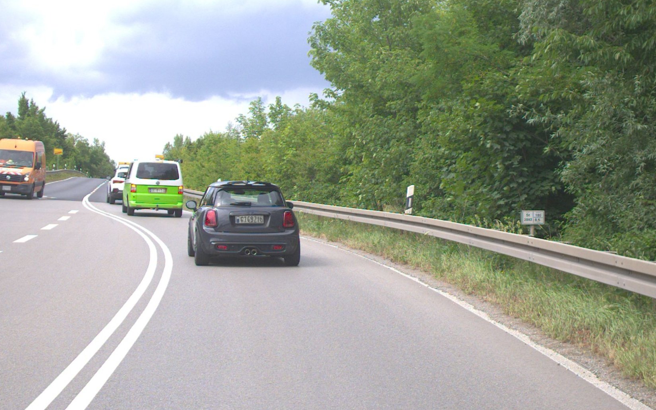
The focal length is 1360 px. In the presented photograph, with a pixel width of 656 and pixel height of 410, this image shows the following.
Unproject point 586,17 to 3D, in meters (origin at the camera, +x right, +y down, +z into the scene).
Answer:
(4.47, -3.22, 23.52)

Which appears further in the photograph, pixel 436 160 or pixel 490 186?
pixel 436 160

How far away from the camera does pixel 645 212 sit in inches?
810

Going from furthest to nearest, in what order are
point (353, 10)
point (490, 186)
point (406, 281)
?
point (353, 10), point (490, 186), point (406, 281)

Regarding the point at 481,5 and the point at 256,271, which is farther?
the point at 481,5

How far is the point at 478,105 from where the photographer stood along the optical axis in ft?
89.0

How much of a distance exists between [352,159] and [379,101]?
7.47 meters

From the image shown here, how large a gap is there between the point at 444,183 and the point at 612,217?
33.0ft

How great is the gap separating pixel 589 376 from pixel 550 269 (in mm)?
6969

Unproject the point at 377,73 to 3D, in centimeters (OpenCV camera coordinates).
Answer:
(131, -345, 3591)

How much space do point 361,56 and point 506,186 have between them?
439 inches

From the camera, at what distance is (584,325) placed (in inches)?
488

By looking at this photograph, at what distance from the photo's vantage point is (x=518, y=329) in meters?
13.3

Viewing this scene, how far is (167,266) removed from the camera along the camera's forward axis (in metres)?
21.5

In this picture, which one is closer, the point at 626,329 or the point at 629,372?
the point at 629,372

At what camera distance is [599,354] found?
11248 mm

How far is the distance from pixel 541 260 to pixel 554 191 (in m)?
10.3

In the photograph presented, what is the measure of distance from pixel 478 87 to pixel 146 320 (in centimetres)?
1447

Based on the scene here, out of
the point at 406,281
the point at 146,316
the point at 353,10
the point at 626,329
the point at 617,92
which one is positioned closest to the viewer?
the point at 626,329

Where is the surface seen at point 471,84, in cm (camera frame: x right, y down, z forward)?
(293, -244, 2767)

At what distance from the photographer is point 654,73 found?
68.8 ft

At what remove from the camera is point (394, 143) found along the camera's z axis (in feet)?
115

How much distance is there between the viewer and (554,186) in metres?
26.8
